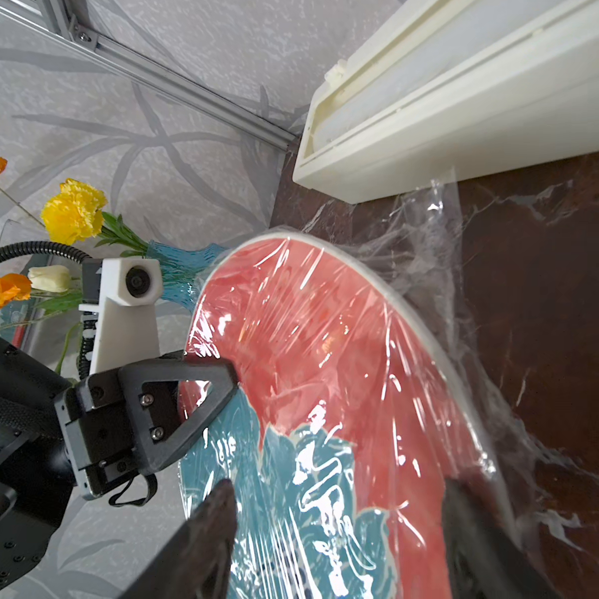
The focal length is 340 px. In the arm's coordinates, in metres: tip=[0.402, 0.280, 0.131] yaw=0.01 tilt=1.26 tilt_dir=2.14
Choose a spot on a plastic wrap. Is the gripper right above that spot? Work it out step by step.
Plastic wrap: at (342, 434)
Going straight down, the gripper lands at: (399, 493)
Gap right in the image: about -0.024 m
Gap up in the image: about 0.018 m
Image right, in the arm's axes = (cos(yaw), sin(yaw)) = (cos(0.01), sin(0.01)) = (1.000, 0.010)
Image up, in the arm's axes = (-sin(yaw), cos(yaw)) = (-0.010, 1.000)
Move = gap right * image right + gap up * image up = -0.024 * (1.000, 0.010) + 0.018 * (-0.010, 1.000) = (-0.024, 0.018) m
Goal = tip + move = (0.402, 0.280) + (-0.024, 0.018) = (0.378, 0.298) m
Distance to move = sqrt((-0.024)^2 + 0.018^2) = 0.030 m
Lined up (within 0.02 m)? 0.030 >= 0.02, so no
